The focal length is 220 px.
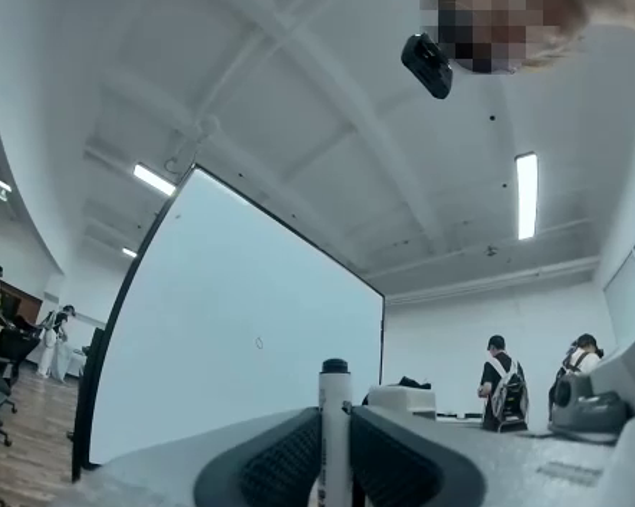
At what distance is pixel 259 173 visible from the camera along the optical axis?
293.5 centimetres

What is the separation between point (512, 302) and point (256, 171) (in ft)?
14.426

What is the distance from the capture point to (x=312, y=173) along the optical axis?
288.4 cm

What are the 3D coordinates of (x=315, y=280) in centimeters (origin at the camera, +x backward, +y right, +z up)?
(-95.1, -1.0, -12.0)

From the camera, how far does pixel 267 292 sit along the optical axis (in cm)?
75.5

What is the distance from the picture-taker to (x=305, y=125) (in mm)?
2427

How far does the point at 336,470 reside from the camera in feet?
0.251

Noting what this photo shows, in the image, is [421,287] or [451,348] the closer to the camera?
[451,348]

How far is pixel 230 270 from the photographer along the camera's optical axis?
68.0cm

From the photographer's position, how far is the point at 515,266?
119.17 inches

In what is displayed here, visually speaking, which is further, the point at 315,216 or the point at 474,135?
the point at 315,216

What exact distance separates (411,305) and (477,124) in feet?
9.877

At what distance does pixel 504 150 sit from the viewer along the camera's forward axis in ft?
6.999

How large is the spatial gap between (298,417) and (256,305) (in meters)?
0.661

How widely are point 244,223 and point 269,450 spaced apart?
2.577 feet

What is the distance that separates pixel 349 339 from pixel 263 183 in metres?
2.661

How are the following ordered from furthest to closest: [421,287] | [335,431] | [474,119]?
[421,287] → [474,119] → [335,431]

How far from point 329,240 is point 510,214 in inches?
118.19

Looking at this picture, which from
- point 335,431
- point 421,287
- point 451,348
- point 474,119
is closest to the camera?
point 335,431

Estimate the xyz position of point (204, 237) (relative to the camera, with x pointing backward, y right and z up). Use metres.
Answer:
(-0.652, -0.355, 0.058)

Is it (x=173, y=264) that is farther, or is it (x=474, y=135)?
(x=474, y=135)

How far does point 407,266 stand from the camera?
12.594 feet

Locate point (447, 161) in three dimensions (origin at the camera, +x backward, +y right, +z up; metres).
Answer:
(-2.471, 1.614, 1.217)
